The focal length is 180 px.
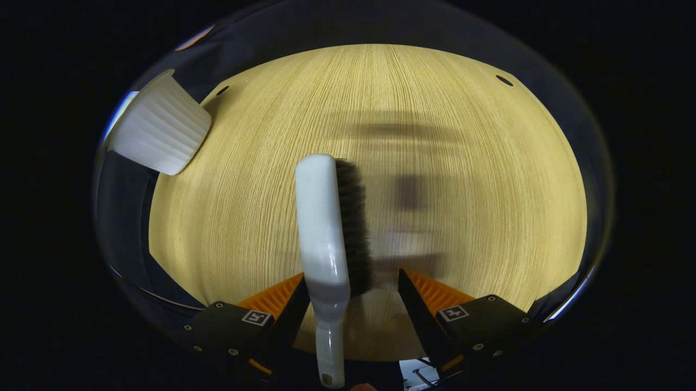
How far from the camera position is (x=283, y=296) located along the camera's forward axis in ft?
0.313

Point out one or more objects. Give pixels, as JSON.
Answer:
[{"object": "small broom", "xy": [321, 227]}, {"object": "wooden desktop", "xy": [490, 180]}, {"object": "bin", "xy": [157, 130]}]

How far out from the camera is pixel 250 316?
61 mm

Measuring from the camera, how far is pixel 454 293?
0.282 ft

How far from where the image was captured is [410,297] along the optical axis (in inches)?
4.09

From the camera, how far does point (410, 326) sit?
0.142m
